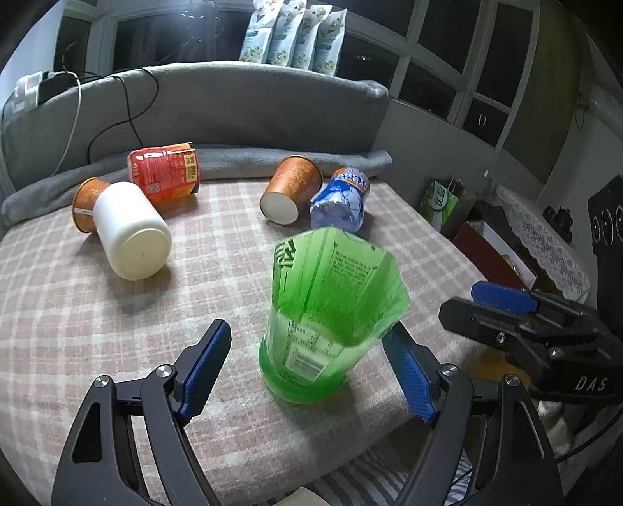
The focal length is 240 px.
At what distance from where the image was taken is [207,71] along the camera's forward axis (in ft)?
0.865

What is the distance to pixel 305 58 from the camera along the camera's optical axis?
0.429 m

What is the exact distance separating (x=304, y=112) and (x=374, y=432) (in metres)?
0.473

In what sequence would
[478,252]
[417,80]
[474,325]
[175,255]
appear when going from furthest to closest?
[417,80]
[478,252]
[175,255]
[474,325]

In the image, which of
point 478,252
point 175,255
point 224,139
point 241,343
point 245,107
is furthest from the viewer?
point 478,252

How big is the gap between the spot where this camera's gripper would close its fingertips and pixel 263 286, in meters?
0.109

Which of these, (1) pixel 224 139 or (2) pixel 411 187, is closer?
(1) pixel 224 139

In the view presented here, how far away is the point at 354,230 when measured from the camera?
27.2cm

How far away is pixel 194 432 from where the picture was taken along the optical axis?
121 millimetres

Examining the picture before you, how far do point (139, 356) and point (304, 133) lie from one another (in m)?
0.437

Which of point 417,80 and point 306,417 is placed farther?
point 417,80

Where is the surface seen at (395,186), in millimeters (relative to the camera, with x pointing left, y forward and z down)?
(-247, 619, -204)

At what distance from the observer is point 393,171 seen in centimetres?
57.6

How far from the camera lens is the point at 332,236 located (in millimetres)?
115

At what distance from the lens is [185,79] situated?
25.6 cm

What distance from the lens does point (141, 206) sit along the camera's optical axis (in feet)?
0.596

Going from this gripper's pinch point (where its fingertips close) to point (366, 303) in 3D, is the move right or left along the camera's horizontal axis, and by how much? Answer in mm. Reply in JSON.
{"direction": "right", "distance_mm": 31}

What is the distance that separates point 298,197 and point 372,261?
0.613ft

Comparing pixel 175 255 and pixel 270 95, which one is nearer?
pixel 175 255

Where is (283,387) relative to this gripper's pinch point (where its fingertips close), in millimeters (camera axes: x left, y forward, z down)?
(14, 0, 43)

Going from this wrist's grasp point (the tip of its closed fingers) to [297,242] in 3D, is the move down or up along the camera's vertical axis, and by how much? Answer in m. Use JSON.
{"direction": "up", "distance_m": 0.042}

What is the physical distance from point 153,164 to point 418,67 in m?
1.619

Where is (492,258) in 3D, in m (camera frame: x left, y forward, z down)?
(-0.535, 0.541, -0.001)

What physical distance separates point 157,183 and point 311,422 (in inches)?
11.79

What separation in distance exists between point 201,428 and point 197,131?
0.407 m

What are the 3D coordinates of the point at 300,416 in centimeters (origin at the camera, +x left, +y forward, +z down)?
(0.5, 14.8, 11.5)

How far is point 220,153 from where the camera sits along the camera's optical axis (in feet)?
1.120
